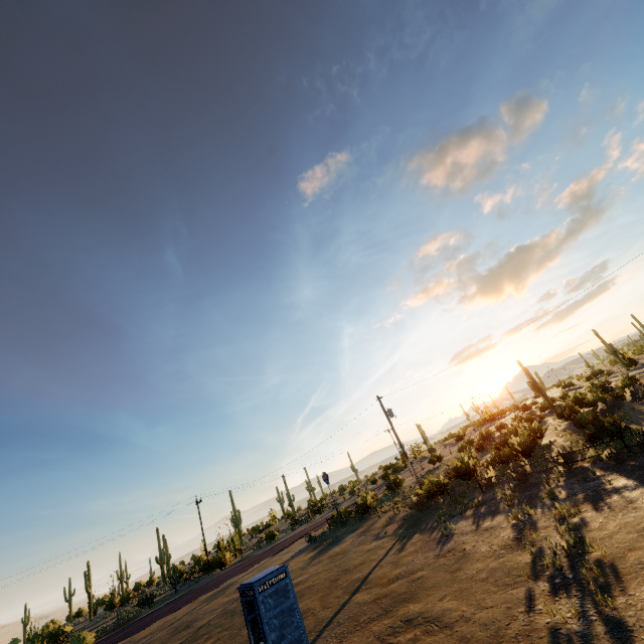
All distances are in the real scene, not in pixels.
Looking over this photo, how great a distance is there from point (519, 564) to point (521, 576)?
58 centimetres

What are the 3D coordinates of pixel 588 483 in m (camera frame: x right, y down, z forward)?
(11.09, 6.73, 13.41)

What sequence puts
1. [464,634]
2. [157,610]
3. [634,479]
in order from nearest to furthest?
[464,634] < [634,479] < [157,610]

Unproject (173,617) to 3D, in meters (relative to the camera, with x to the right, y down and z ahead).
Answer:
(-10.34, 20.58, 22.44)

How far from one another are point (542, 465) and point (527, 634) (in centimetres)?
1554

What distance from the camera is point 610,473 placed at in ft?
44.0

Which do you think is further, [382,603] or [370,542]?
[370,542]

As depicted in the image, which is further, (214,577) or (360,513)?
(214,577)

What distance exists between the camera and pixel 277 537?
41.9 meters

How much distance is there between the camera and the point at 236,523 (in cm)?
5631

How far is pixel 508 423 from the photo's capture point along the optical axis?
60.9 metres

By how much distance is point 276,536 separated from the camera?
4272 cm

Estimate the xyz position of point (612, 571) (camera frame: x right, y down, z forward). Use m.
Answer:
(6.59, 5.65, 7.30)

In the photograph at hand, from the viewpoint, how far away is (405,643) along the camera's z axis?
8.12 meters

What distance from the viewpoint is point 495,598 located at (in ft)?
27.2

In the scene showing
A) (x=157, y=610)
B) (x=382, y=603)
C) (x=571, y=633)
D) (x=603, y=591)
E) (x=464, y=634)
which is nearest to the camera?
(x=571, y=633)

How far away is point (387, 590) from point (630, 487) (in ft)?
30.3

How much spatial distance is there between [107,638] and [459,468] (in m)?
31.1

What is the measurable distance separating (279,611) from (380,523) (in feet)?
60.1

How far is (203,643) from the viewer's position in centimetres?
1490

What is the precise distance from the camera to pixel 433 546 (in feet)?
46.2

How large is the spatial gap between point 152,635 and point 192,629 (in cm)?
491

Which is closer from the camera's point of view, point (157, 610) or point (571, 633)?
point (571, 633)
